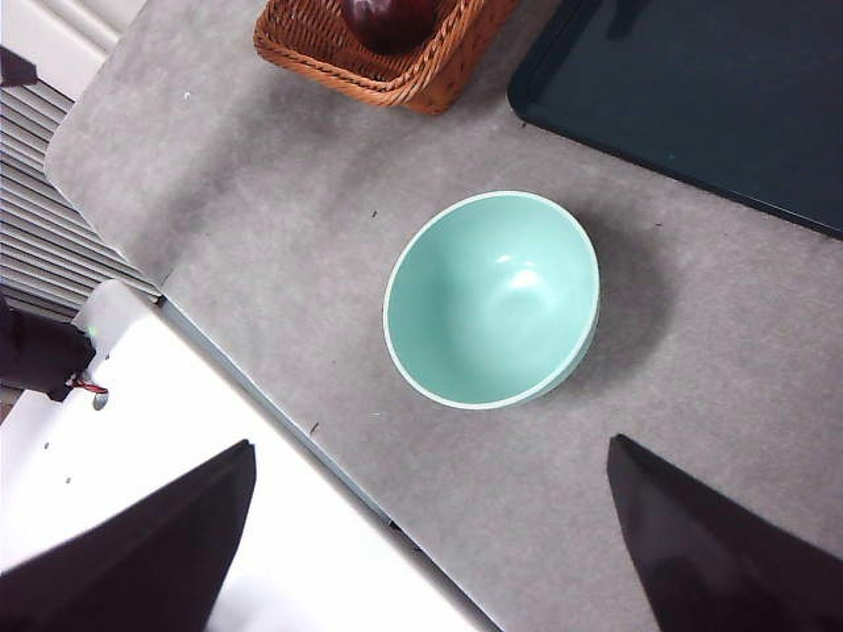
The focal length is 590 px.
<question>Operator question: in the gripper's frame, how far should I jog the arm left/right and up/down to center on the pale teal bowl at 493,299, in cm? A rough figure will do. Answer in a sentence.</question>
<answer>The in-plane displacement from the gripper axis to the pale teal bowl at 493,299 amounts to 4 cm right and 5 cm down.</answer>
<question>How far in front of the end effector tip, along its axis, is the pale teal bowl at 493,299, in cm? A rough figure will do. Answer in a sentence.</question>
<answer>The approach depth from the fingertips to the pale teal bowl at 493,299 is about 24 cm.</answer>
